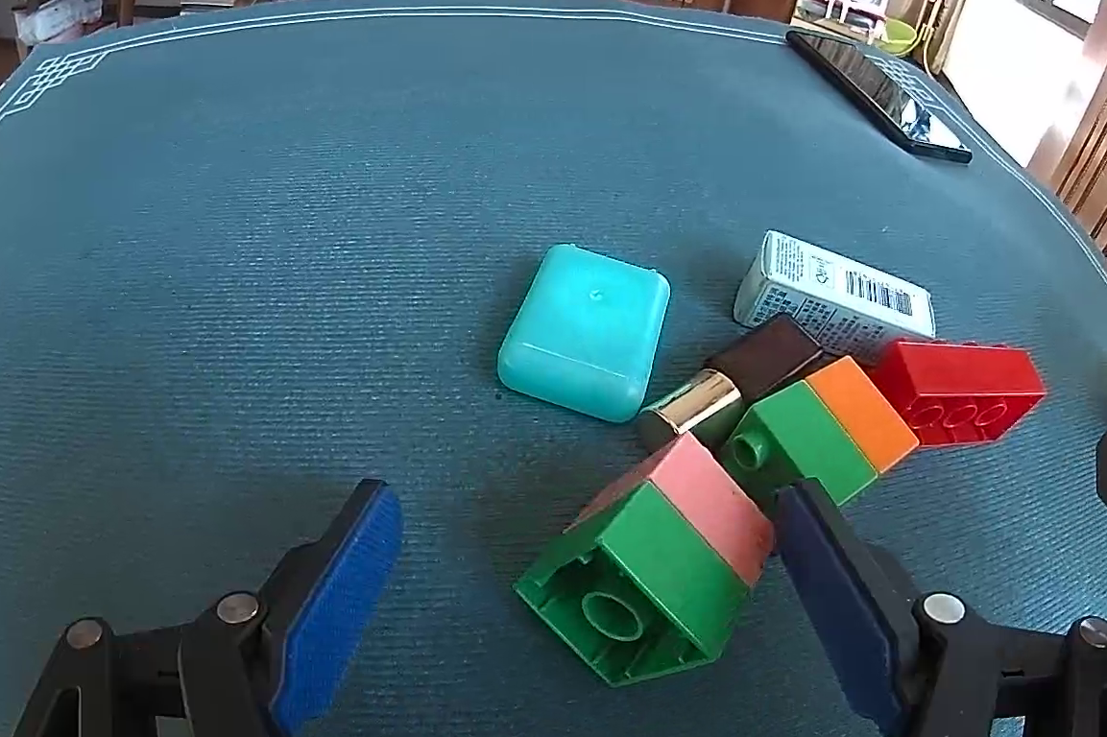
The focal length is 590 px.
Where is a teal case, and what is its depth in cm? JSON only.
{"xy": [586, 330], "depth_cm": 15.6}
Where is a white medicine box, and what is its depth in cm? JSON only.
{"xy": [835, 292], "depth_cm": 17.1}
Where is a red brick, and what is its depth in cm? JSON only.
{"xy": [960, 392], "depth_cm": 14.6}
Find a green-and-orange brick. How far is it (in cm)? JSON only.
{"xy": [826, 431], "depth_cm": 12.9}
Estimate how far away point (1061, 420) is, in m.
0.182
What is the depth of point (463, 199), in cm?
20.8
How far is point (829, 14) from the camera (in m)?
2.483
